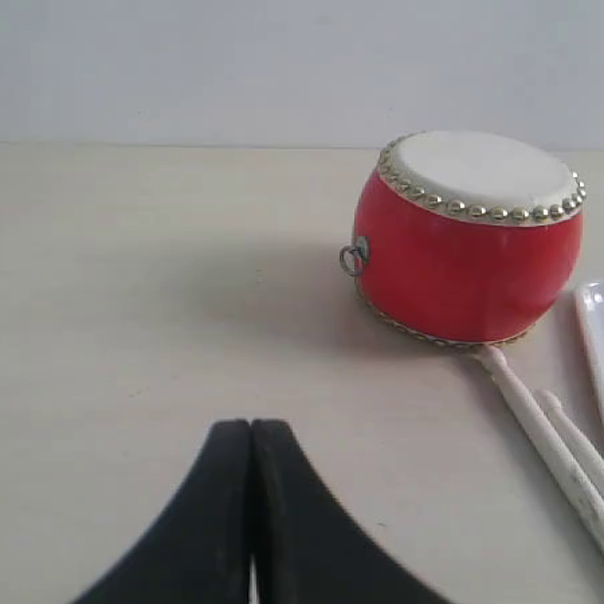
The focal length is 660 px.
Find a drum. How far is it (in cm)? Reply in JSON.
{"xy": [462, 254], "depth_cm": 37.4}
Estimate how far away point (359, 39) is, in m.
0.619
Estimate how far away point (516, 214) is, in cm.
36.3
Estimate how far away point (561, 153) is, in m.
0.697
